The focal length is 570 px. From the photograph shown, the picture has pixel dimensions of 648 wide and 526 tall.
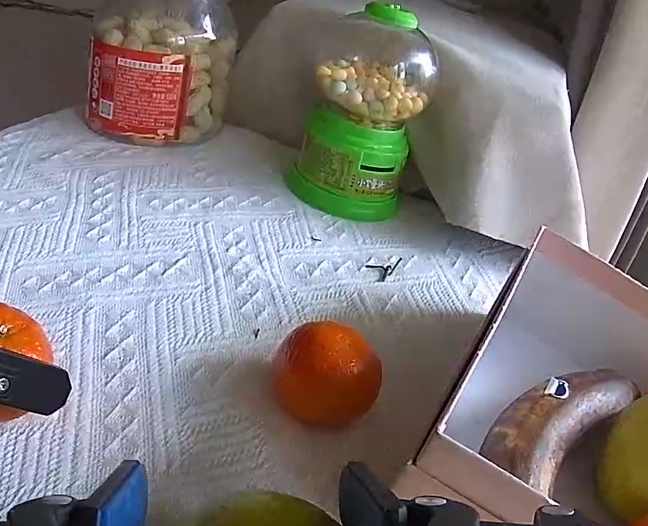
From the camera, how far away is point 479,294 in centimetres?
37.6

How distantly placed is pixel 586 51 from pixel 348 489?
1.921 feet

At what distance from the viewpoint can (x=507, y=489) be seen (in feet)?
0.528

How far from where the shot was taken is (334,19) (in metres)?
0.436

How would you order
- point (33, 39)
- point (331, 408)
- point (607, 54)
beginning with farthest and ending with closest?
point (33, 39), point (607, 54), point (331, 408)

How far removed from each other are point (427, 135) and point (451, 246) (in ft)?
0.271

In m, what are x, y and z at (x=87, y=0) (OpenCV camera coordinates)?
(-0.499, -0.605, 1.131)

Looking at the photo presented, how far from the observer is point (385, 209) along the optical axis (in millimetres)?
426

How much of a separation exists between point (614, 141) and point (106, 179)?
19.11 inches

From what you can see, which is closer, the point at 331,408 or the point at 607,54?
the point at 331,408

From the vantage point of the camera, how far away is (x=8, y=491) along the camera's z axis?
177 mm

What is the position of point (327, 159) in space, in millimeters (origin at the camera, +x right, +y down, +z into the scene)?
(4, -73, 404)

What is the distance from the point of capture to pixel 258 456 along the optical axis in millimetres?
225

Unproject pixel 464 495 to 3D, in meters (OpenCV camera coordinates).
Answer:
(0.046, 0.071, 0.168)

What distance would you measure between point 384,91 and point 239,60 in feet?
0.512

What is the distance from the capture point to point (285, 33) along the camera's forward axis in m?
0.451

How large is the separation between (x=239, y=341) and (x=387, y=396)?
7.7cm

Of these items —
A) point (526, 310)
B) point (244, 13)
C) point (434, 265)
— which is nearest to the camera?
point (526, 310)

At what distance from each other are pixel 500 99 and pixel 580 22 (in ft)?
0.901

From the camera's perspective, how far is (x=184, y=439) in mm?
222

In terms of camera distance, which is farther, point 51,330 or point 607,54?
point 607,54

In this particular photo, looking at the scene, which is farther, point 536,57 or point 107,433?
point 536,57

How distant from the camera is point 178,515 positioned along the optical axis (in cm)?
19.2
